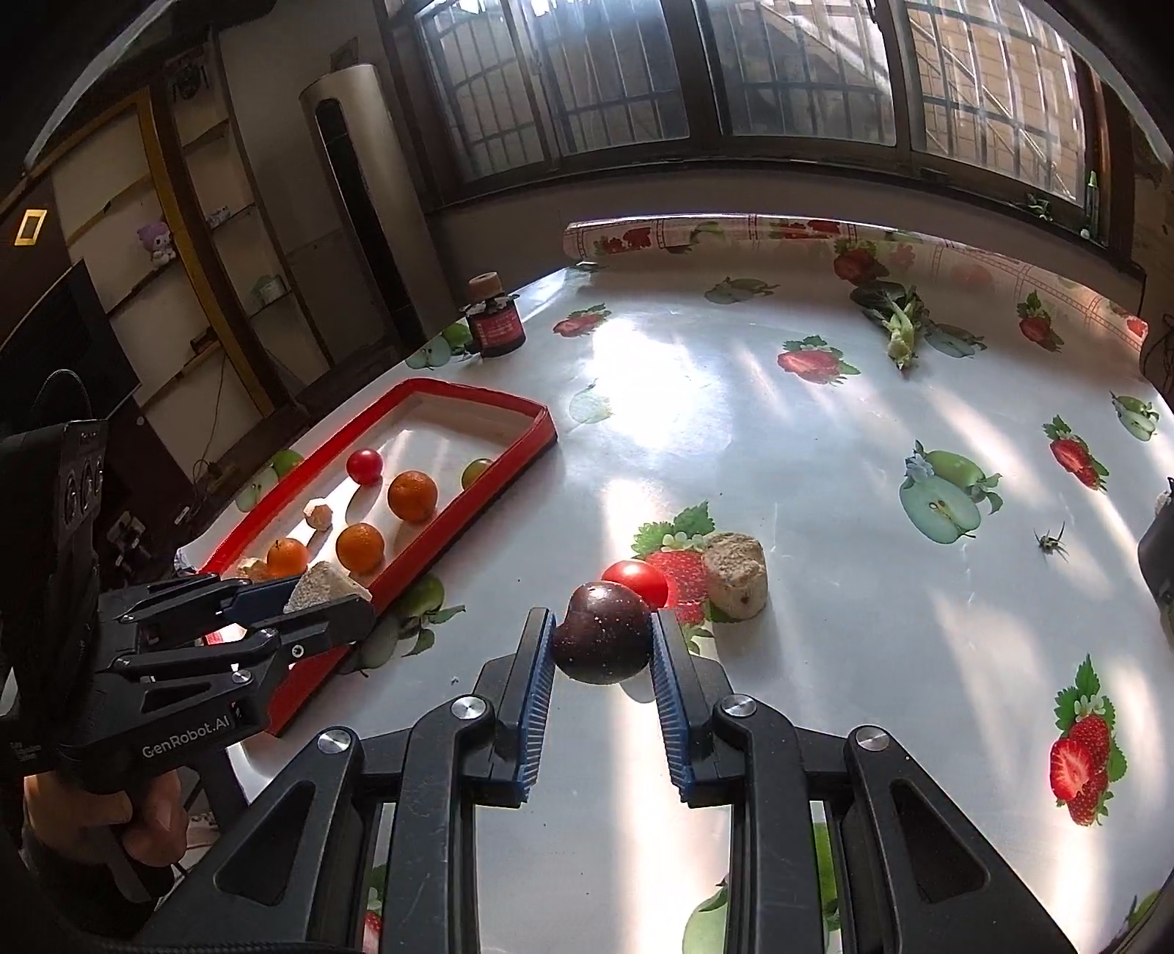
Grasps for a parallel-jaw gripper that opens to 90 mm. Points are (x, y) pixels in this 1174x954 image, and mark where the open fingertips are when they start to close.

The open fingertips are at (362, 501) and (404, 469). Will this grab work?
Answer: No

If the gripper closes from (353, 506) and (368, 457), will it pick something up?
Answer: Yes

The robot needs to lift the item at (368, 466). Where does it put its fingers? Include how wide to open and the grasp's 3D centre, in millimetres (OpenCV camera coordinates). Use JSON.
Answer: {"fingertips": [[352, 492], [390, 459]], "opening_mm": 44, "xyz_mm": [-197, -26, 357]}

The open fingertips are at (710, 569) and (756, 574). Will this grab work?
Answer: No

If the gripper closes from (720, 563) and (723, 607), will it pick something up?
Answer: No

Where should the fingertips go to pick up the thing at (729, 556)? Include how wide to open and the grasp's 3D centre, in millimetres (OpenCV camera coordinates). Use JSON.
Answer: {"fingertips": [[684, 591], [780, 575]], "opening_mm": 51, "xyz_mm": [68, 39, 220]}

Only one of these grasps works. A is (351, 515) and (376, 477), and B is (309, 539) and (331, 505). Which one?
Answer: B

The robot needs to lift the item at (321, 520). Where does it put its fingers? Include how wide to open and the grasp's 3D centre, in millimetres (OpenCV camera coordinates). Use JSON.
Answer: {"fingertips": [[305, 539], [343, 504]], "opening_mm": 45, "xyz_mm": [-231, 14, 330]}

